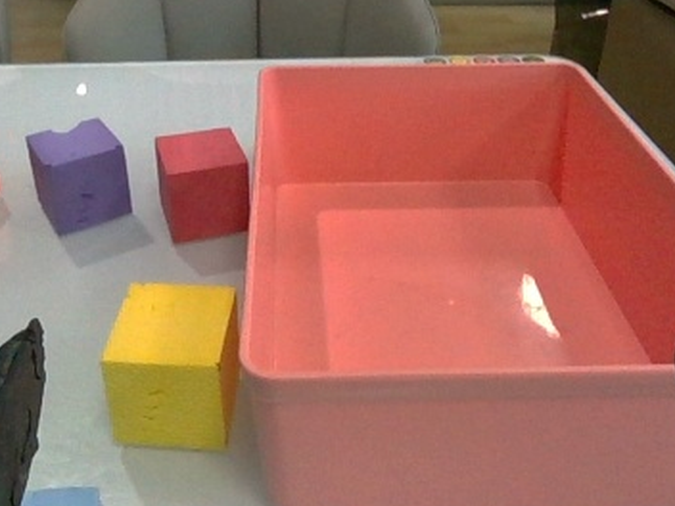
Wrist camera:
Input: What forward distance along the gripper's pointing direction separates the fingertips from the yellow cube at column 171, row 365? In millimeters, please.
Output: 202
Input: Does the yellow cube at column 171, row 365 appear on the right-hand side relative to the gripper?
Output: no
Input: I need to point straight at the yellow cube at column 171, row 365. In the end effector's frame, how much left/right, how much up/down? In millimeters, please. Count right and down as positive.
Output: (-57, 204)
